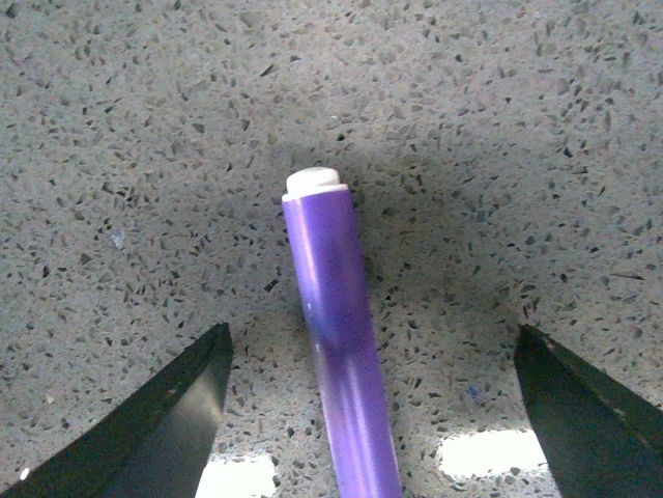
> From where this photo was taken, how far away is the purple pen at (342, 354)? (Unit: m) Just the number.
0.093
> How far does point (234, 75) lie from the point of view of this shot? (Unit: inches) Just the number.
3.9
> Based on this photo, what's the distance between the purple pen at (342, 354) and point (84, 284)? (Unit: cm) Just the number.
6.9
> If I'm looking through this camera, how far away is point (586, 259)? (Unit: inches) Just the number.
4.0
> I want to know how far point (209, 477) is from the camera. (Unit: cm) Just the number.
10.9
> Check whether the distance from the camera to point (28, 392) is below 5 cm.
No
